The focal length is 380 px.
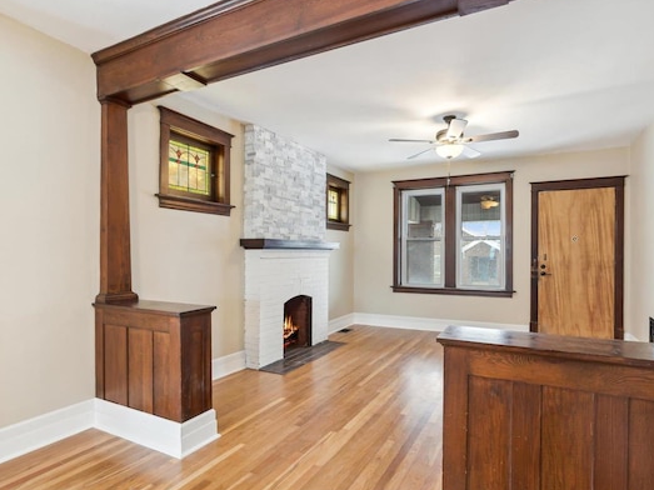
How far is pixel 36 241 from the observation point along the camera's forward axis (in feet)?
8.24

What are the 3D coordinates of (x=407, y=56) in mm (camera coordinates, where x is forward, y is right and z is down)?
(2679, 566, -1323)

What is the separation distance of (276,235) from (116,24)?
2519mm

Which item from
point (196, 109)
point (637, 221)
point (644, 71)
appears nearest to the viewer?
point (644, 71)

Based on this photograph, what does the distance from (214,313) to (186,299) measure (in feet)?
1.25

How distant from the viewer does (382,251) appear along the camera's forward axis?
6497mm

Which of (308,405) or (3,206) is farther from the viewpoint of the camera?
(308,405)

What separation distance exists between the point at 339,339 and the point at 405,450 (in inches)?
120

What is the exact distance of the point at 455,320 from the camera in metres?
5.87

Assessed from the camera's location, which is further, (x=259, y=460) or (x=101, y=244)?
(x=101, y=244)

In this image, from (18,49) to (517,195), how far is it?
564 cm

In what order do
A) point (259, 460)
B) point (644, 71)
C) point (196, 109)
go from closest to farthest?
1. point (259, 460)
2. point (644, 71)
3. point (196, 109)

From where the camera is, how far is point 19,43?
2450mm

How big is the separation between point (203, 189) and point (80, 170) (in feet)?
3.98

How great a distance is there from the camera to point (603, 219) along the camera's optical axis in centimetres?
497

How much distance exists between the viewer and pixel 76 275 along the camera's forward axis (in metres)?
2.72

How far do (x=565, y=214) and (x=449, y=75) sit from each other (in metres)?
3.38

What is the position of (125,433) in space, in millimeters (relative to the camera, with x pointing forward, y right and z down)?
(2595, -1351, 1268)

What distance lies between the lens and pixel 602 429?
1.42 meters

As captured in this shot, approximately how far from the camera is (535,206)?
5369 mm

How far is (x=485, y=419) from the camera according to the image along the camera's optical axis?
63.7 inches

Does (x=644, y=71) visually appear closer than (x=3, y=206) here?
No

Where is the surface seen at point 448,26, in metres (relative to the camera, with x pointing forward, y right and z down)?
(2.31, 0.74, -1.33)
